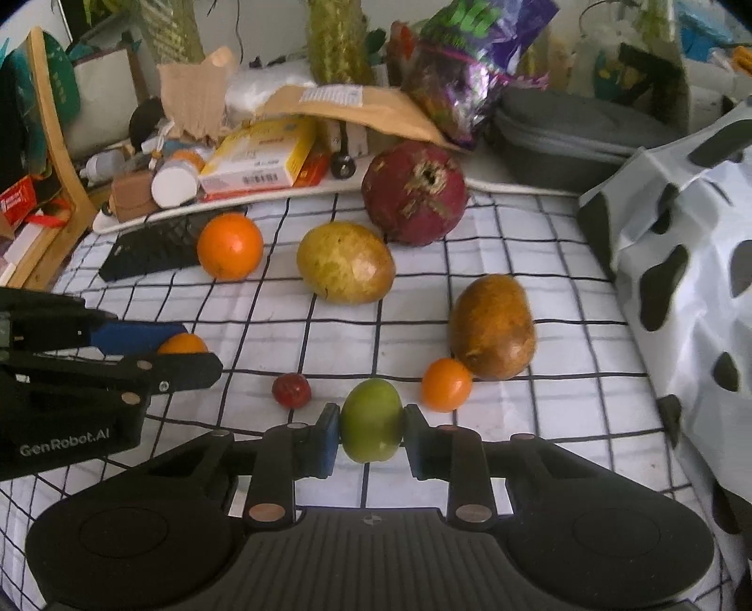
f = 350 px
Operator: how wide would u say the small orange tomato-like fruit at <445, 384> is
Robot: 0.026 m wide.
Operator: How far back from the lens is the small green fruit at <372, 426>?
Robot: 0.127 m.
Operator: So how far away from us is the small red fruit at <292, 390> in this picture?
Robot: The small red fruit at <292, 390> sits about 0.191 m away.
